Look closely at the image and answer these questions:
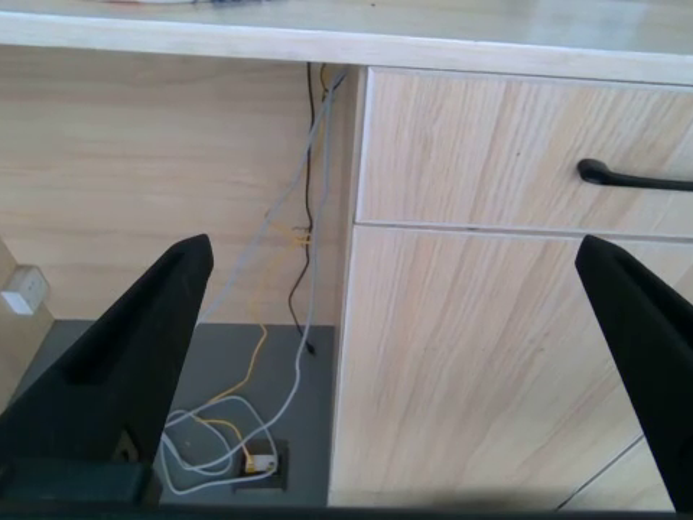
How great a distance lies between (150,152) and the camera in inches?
34.60

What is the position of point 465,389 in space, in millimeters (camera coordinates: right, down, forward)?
(152, 165, 591)

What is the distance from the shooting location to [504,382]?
0.587 metres

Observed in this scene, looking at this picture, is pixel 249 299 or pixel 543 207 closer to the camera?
pixel 543 207

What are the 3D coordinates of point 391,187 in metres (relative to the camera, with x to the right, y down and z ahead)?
(0.035, -0.053, 0.356)

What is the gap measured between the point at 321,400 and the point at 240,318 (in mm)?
303

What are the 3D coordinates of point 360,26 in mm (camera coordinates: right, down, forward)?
(9, -135, 278)

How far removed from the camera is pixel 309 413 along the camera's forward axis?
108.1 centimetres

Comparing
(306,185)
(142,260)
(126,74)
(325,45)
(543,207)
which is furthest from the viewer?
(142,260)

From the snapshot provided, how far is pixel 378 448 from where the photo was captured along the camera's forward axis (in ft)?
2.277

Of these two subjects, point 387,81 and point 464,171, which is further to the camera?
point 464,171

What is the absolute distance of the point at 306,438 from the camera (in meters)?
1.049

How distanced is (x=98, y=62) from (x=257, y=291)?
1.875ft

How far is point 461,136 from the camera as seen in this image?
321 millimetres

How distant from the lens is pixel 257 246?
3.406 ft

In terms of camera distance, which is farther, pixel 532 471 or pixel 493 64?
pixel 532 471

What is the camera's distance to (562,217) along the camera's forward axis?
0.379 meters

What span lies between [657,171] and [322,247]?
74.0 cm

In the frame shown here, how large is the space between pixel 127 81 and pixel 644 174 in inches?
29.92

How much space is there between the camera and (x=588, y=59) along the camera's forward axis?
0.278 meters

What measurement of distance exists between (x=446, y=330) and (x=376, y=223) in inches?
7.19

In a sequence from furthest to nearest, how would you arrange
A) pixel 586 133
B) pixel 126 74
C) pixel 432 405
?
1. pixel 126 74
2. pixel 432 405
3. pixel 586 133

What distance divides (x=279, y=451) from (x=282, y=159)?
621 millimetres
